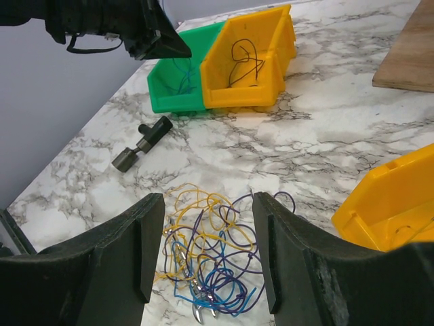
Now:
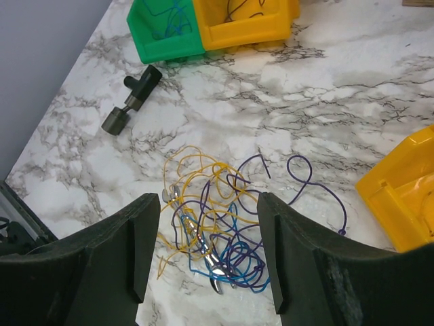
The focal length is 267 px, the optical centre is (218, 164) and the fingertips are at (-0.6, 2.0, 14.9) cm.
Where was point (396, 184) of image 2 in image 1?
[368, 220]
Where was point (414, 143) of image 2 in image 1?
[374, 177]
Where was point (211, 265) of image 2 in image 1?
[196, 292]
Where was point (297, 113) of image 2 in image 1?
[286, 162]
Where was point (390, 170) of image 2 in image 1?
[359, 202]
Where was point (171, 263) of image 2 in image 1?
[156, 291]
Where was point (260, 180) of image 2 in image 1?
[249, 216]
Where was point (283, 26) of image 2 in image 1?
[268, 95]
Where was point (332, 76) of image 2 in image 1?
[317, 134]
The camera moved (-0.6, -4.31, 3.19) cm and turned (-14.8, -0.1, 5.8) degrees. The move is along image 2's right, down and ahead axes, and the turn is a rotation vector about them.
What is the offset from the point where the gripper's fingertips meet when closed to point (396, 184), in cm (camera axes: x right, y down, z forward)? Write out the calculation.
In image 1: (368, 220)
Lens distortion: small
Without the rotation = (368, 220) rotated by (14.8, 0.1, -5.8) degrees = (368, 135)
Shift in y = 135 - 184 = -49 px
Pixels from centre = 135 - 164 = -29 px
Depth = (focal length · move down - pixels from centre · move ahead) / shift = (267 · (-4.31) - (-29) · 3.19) / (-49) = (-1150.77 - (-92.51)) / (-49) = -1058.26 / (-49) = 21.6 cm
Right of the camera ≈ 14.6 cm
Down from the camera ≈ 1.6 cm
Offset = (right, down, depth) - fingertips = (14.6, 1.6, 21.6) - (-0.6, 2.0, 14.9) = (15.2, -0.4, 6.7) cm
Would the fingertips close on that exact spot? no
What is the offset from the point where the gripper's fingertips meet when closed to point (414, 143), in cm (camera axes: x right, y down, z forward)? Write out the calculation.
In image 1: (374, 177)
Lens distortion: small
Without the rotation = (374, 177) rotated by (14.8, 0.1, -5.8) degrees = (376, 91)
Shift in y = 91 - 143 = -52 px
Pixels from centre = 91 - 164 = -73 px
Depth = (focal length · move down - pixels from centre · move ahead) / shift = (267 · (-4.31) - (-73) · 3.19) / (-52) = (-1150.77 - (-232.87)) / (-52) = -917.9 / (-52) = 17.7 cm
Right of the camera ≈ 13.2 cm
Down from the camera ≈ -1.4 cm
Offset = (right, down, depth) - fingertips = (13.2, -1.4, 17.7) - (-0.6, 2.0, 14.9) = (13.8, -3.4, 2.8) cm
Would the fingertips close on that exact spot? no
